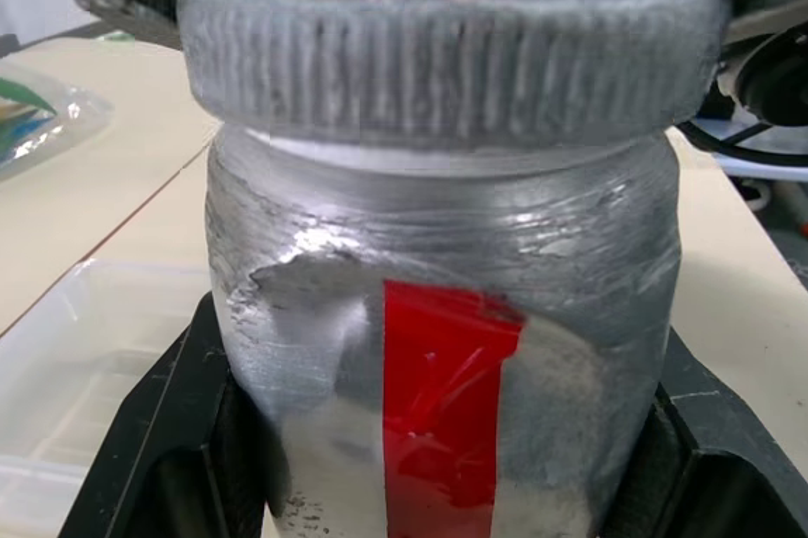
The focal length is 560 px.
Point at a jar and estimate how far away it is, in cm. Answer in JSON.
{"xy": [444, 363], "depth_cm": 5.3}
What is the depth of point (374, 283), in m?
0.053
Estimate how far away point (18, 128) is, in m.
0.380
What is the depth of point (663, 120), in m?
0.052
